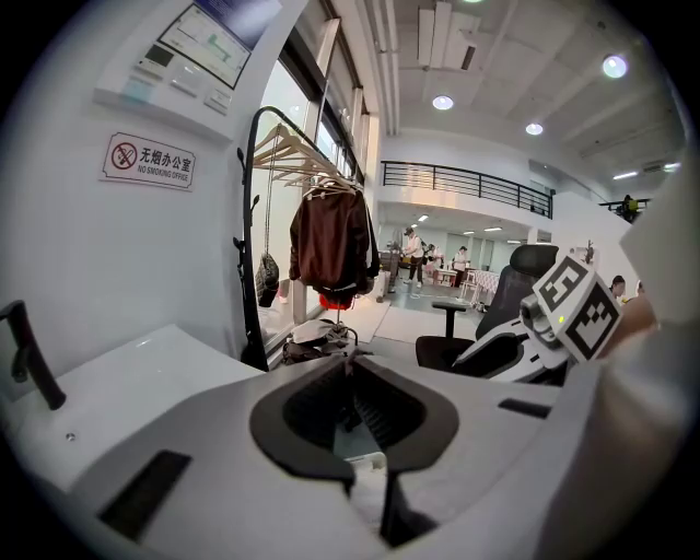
Which has the larger depth value, the point at 487,179 or the point at 463,359?
The point at 487,179
How far apart are the point at 462,165 and the point at 364,268 in real space, point to point, in cm? No need to be exact.
529 centimeters
The point at 462,165 — depth, in cm? No need to be exact.
372 centimeters
